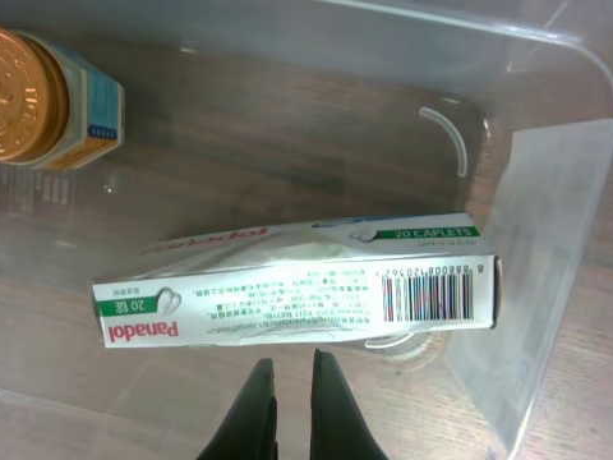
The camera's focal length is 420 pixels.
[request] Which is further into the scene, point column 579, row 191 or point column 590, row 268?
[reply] Depth comparison of point column 579, row 191 and point column 590, row 268: the farther is point column 590, row 268.
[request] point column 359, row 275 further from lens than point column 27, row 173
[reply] No
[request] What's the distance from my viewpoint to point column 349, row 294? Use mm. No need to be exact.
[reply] From the viewpoint of this photo, point column 349, row 294 is 125 mm away.
